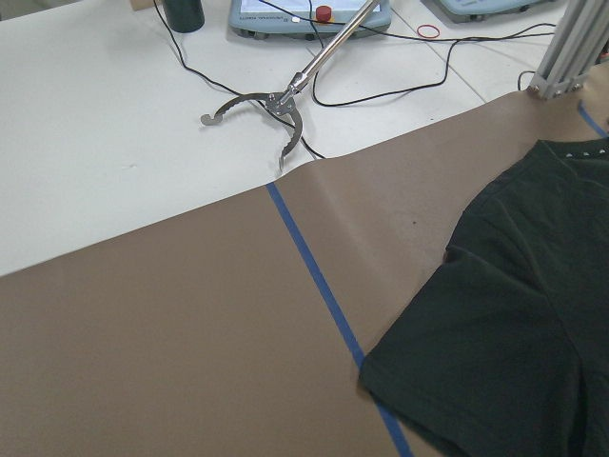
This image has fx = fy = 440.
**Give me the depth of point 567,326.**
0.404 m.

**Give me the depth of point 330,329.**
0.408 m.

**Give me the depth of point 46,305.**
0.424 m.

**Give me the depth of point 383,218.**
0.474 m.

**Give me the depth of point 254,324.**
0.412 m.

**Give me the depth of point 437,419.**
0.363 m.

